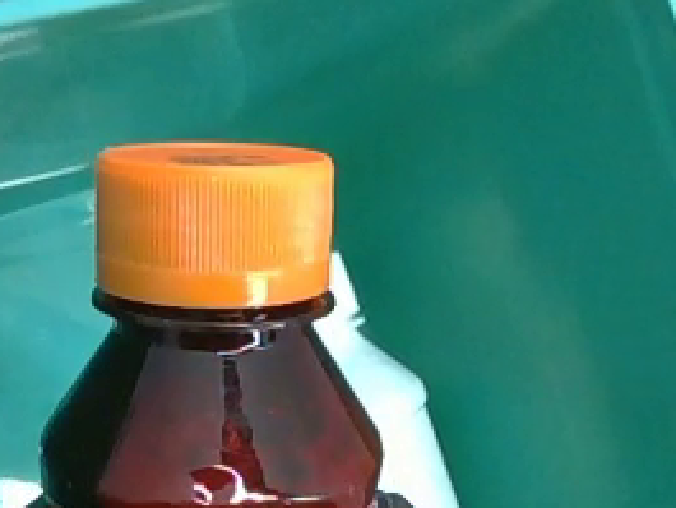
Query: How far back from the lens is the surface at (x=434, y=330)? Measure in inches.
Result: 9.9
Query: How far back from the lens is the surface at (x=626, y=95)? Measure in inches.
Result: 7.7
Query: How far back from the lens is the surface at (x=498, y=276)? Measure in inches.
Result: 9.1
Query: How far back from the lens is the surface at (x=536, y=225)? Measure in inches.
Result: 8.6
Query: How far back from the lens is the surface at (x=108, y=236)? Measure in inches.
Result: 4.4
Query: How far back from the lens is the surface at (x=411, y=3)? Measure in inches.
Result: 7.3
